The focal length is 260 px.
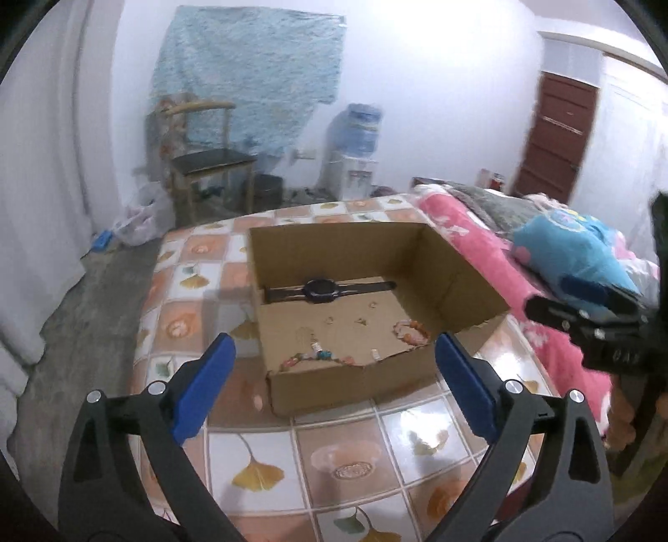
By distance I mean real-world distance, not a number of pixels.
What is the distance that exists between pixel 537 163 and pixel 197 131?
10.994 ft

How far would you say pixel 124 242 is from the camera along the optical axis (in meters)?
1.045

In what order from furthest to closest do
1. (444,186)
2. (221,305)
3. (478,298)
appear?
1. (444,186)
2. (221,305)
3. (478,298)

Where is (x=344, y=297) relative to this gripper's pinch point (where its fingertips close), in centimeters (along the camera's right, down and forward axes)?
(1.4, 1.7, 28.4)

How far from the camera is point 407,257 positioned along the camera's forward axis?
0.467 meters

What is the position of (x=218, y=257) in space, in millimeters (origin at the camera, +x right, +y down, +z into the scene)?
(-222, -16, 450)

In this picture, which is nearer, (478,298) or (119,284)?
(478,298)

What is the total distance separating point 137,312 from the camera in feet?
2.673

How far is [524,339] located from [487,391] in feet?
1.410

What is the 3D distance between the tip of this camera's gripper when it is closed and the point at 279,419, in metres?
0.188

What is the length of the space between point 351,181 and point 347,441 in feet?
5.917

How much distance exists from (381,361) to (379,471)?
0.139m

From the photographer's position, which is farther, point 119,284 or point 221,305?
point 119,284

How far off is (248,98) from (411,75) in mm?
1263

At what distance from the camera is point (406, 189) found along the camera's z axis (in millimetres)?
2232

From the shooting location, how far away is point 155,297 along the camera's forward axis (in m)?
0.354

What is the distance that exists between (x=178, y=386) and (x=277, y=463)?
0.696 feet

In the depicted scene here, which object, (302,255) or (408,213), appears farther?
(408,213)

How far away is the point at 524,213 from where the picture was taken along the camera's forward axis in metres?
0.744

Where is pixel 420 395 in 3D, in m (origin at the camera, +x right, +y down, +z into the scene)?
(0.109, 0.169, 0.289)

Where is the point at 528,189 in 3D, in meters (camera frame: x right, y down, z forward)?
(2.240, -0.884, 2.273)

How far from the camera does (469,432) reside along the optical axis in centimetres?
24.5

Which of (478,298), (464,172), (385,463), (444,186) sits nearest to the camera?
(385,463)

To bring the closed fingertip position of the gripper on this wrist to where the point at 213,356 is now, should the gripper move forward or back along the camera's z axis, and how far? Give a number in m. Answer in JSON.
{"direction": "back", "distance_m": 0.043}

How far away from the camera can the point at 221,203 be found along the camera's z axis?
1.631 m

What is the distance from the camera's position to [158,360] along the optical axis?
26.2 centimetres

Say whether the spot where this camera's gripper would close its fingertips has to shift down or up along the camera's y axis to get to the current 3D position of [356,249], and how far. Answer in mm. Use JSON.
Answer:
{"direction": "up", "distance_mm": 62}
